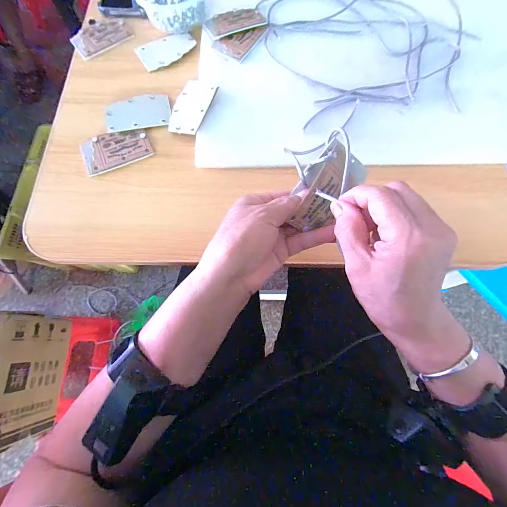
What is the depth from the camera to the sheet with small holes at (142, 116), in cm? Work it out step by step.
Opposite edges: (105, 117), (171, 108)
Physical span across the line of sight ≈ 8.9 cm
Span in the image = sqrt((171 - 105)^2 + (117 - 108)^2) = 67 px
Focal length ≈ 280 px
Distance from the camera = focal length * physical span / span in the image = 280 * 8.9 / 67 = 37.2 cm
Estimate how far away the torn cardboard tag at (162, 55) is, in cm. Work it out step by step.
Opposite edges: (140, 61), (196, 40)
Physical span across the line of sight ≈ 8.8 cm
Span in the image = sqrt((196 - 140)^2 + (61 - 40)^2) = 60 px
Distance from the camera = focal length * physical span / span in the image = 280 * 8.8 / 60 = 41.1 cm
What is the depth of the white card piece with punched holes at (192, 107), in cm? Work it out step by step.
Opposite edges: (203, 81), (178, 133)
Physical span across the line of sight ≈ 7.7 cm
Span in the image = sqrt((203 - 178)^2 + (133 - 81)^2) = 58 px
Distance from the camera = focal length * physical span / span in the image = 280 * 7.7 / 58 = 37.2 cm
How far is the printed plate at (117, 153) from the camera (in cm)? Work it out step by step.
Opposite edges: (83, 160), (148, 138)
Physical span across the line of sight ≈ 8.9 cm
Span in the image = sqrt((148 - 83)^2 + (160 - 138)^2) = 69 px
Distance from the camera = focal length * physical span / span in the image = 280 * 8.9 / 69 = 36.1 cm
